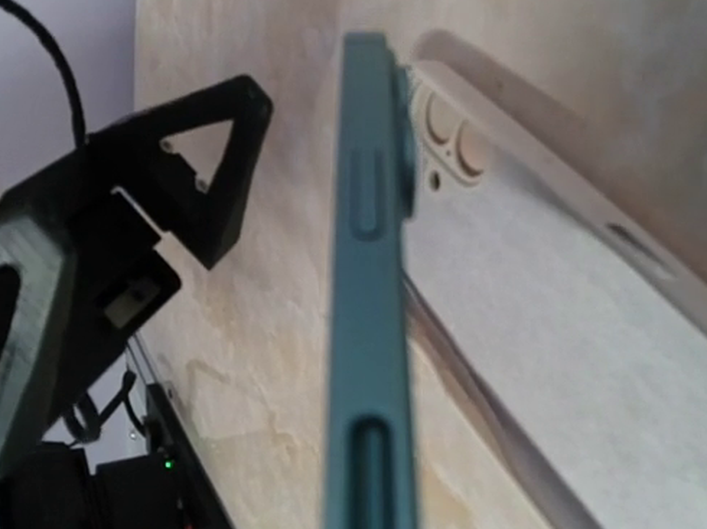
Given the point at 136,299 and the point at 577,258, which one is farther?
the point at 136,299

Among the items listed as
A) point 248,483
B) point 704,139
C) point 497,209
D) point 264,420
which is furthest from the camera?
point 248,483

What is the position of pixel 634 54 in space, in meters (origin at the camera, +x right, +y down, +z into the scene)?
(0.060, -0.045, 0.147)

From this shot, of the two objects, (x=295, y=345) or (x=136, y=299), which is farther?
(x=295, y=345)

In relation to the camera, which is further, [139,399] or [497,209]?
[139,399]

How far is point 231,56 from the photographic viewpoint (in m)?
0.360

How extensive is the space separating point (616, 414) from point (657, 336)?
0.078 ft

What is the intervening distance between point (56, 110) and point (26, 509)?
326 mm

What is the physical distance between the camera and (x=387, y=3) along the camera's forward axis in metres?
0.228

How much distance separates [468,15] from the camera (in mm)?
194

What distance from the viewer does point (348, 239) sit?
0.079 meters

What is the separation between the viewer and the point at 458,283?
21.4 cm

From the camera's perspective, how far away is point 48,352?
0.172 metres

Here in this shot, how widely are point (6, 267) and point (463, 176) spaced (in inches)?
5.95

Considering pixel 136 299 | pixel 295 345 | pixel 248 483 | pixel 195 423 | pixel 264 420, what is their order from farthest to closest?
pixel 195 423, pixel 248 483, pixel 264 420, pixel 295 345, pixel 136 299

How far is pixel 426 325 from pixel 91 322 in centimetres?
11.0

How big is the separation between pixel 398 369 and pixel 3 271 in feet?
0.671

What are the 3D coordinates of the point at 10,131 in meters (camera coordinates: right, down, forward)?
(-0.287, -0.110, 0.577)

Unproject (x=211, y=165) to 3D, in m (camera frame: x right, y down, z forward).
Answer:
(-0.079, -0.055, 0.405)

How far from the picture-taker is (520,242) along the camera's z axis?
18.8 cm

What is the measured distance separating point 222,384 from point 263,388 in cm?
7.0

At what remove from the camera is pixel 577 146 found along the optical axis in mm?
166

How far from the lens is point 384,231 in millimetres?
79
